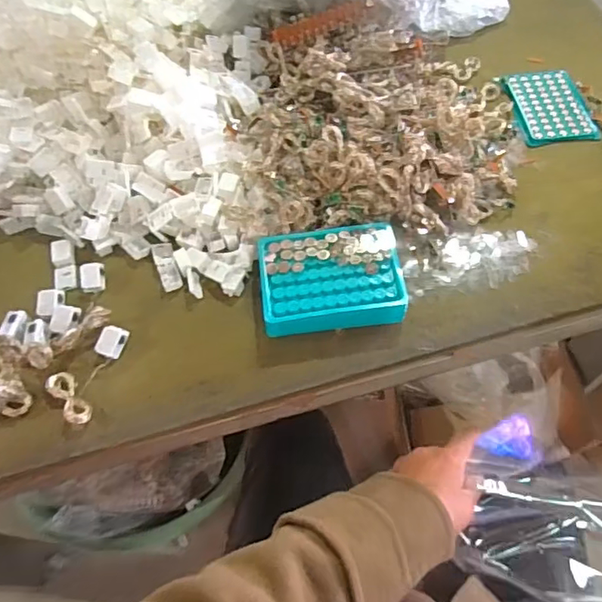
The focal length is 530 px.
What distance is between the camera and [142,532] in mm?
967

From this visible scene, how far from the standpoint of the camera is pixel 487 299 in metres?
0.507

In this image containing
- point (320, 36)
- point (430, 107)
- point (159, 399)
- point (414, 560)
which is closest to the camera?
point (414, 560)

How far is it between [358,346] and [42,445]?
0.271 m

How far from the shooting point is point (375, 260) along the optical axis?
49.4cm

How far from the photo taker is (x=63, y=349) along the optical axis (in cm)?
48.9

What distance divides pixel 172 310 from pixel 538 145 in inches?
17.77

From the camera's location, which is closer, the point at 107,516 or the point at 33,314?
the point at 33,314

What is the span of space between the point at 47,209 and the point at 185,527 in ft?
2.120

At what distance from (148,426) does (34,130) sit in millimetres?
326

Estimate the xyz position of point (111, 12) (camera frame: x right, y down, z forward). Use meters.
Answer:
(-0.190, -0.298, 0.553)

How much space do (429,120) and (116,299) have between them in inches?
14.10

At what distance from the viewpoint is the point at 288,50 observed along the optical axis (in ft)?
2.004

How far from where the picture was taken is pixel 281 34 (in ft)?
1.999

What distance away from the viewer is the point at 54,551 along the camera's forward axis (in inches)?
41.62

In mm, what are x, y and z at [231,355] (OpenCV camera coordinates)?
(-59, 47, 497)

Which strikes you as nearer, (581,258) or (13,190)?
(581,258)

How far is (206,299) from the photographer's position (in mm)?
528

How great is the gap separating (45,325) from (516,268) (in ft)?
1.485

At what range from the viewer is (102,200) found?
546mm

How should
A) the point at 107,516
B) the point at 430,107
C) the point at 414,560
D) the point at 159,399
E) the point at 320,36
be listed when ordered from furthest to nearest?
the point at 107,516 → the point at 320,36 → the point at 430,107 → the point at 159,399 → the point at 414,560

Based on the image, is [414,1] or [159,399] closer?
[159,399]

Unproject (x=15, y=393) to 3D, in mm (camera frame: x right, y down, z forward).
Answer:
(-233, 75, 475)
